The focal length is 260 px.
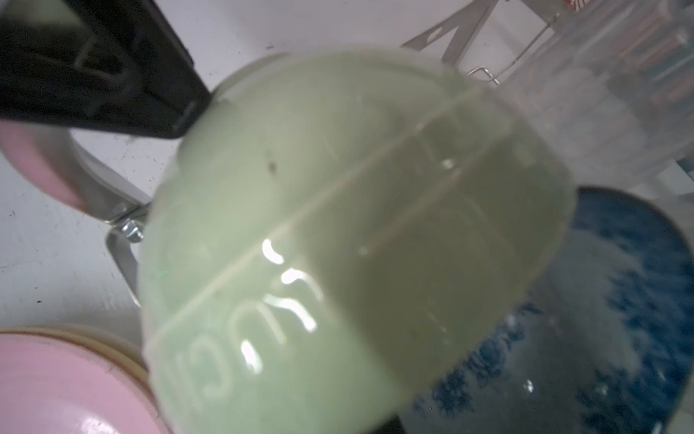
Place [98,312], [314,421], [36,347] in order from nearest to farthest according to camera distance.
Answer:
[314,421]
[36,347]
[98,312]

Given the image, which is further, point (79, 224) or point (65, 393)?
point (79, 224)

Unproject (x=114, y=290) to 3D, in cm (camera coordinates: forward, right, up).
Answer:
(15.9, -14.6, -4.3)

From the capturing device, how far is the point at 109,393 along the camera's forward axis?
119 mm

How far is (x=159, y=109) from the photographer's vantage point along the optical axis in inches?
2.32

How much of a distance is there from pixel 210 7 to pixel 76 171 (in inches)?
8.98

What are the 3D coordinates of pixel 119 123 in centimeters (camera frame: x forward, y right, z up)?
(5.7, -5.1, 2.0)

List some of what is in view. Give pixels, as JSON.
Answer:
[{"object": "blue-patterned bowl", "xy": [618, 307]}]

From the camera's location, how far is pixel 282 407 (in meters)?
0.04

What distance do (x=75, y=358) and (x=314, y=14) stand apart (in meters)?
0.28

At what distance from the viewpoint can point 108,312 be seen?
0.15 metres

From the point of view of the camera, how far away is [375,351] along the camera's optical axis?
0.04 m

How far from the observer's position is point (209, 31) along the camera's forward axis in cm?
21.5

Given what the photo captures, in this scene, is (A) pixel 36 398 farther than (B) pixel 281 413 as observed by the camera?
Yes

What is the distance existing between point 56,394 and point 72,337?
0.03 m

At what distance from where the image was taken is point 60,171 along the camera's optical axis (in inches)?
2.53

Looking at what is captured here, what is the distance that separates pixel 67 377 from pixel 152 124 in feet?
0.46

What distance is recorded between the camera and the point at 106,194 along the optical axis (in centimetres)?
7.6
